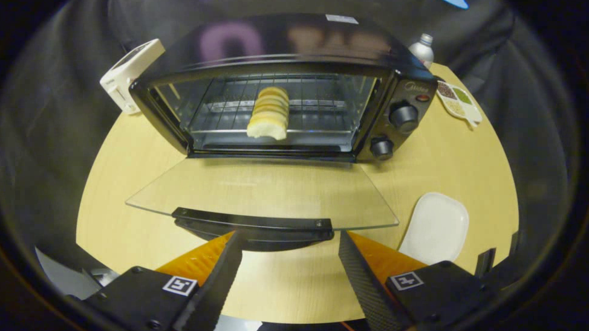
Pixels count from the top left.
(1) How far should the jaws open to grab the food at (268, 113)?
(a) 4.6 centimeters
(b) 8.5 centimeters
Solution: a
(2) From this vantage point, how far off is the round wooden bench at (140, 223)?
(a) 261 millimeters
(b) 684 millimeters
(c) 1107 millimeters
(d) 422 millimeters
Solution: a
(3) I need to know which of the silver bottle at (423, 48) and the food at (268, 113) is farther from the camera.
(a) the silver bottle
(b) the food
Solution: a
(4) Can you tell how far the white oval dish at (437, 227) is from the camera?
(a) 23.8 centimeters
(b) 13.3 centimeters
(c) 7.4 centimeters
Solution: a
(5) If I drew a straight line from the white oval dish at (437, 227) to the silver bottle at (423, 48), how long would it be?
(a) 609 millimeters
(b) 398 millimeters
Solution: b
